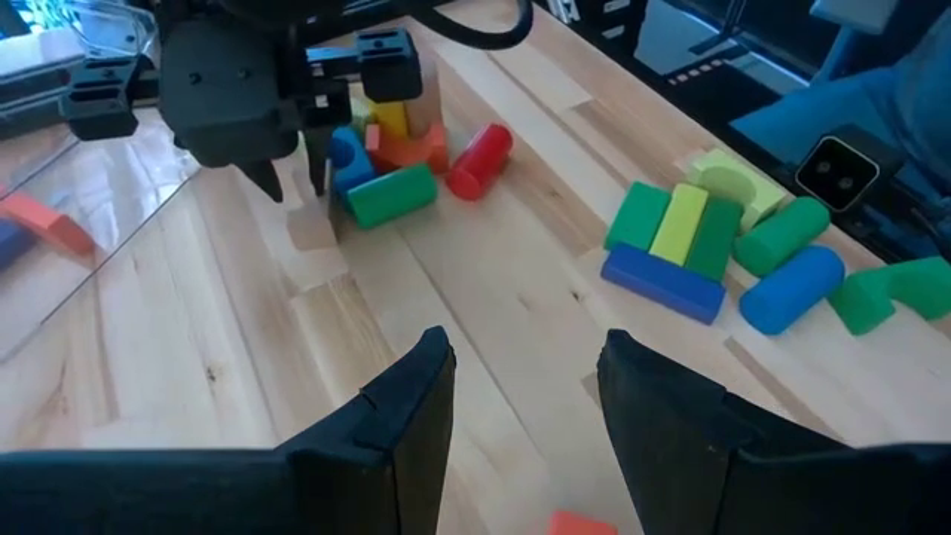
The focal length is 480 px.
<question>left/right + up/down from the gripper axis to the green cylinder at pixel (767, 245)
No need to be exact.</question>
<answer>It's 17 centimetres right and 3 centimetres down in the gripper's frame.</answer>
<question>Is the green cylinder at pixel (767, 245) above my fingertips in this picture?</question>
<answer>Yes.</answer>
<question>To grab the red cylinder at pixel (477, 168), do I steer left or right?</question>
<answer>Looks like left.</answer>
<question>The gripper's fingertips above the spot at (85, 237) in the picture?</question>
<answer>No.</answer>
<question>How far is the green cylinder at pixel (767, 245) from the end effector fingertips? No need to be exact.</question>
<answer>It measures 27 centimetres.</answer>
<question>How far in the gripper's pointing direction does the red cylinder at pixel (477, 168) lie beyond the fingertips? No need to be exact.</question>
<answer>26 centimetres forward.</answer>
